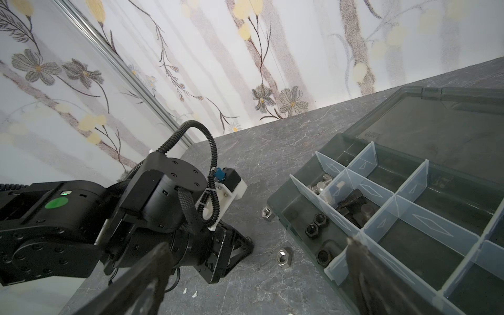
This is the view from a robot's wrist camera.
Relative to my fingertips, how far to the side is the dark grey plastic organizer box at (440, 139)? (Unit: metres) 0.302 m right
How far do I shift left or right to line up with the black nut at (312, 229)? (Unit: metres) 0.092 m right
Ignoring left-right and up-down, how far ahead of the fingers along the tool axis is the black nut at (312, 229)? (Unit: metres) about 0.146 m
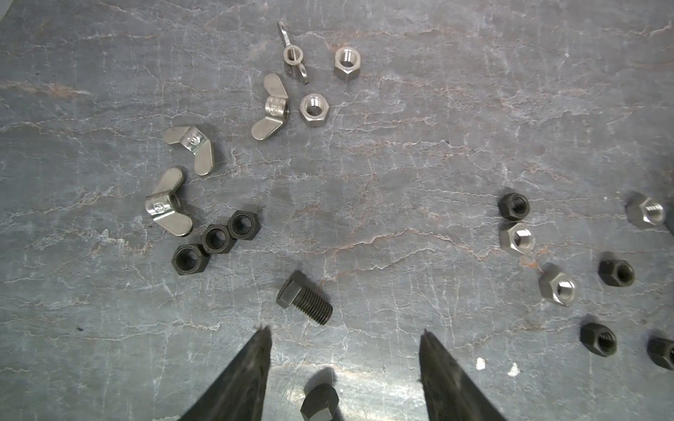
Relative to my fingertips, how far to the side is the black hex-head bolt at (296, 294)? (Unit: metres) 0.033 m left
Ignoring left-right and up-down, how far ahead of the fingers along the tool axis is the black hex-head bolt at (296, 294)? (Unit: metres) about 0.062 m
